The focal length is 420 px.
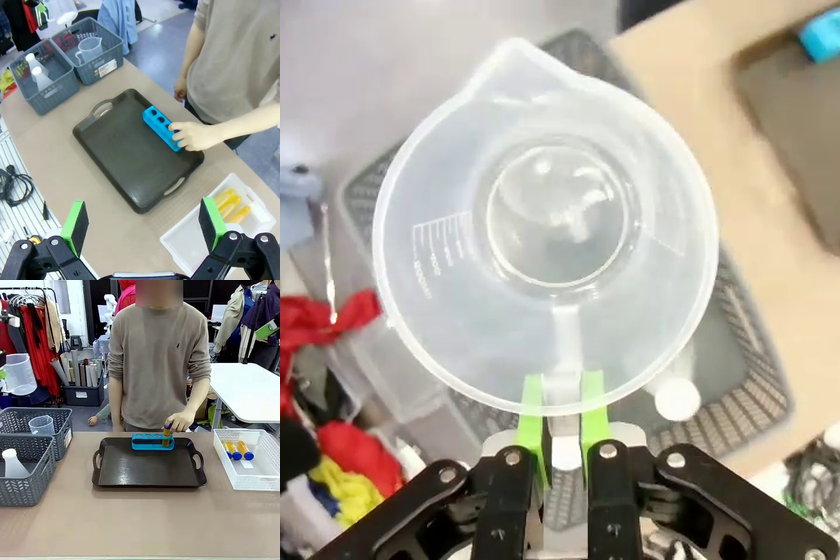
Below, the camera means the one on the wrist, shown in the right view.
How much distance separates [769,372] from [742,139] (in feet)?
0.90

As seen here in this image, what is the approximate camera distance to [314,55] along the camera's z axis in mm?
1406

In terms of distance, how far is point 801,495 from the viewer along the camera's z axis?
616mm

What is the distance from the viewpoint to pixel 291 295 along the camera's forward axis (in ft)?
5.03

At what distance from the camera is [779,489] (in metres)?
0.65

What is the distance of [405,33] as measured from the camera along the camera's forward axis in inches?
53.75

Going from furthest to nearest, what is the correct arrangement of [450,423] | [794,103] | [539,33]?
[450,423] → [539,33] → [794,103]

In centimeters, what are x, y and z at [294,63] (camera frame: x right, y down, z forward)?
(-113.5, -95.6, 141.7)

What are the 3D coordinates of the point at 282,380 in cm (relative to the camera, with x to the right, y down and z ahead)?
(-102.9, 37.8, 131.7)

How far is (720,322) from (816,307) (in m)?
0.14

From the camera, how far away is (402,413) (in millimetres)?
1488

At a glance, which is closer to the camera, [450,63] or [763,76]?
[763,76]

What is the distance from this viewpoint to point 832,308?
48.0cm

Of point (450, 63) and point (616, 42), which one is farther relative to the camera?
point (450, 63)

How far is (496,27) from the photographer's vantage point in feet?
4.38

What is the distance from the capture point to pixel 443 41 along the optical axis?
4.455 ft

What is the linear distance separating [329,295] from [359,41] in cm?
104.3

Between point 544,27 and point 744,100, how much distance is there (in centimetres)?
113.0

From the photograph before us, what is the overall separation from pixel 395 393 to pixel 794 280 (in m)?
1.42

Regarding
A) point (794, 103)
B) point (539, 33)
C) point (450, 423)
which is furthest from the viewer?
point (450, 423)

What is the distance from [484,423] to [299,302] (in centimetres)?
132.9

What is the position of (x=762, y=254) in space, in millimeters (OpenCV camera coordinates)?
(249, -33, 482)

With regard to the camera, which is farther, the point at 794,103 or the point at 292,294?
the point at 292,294
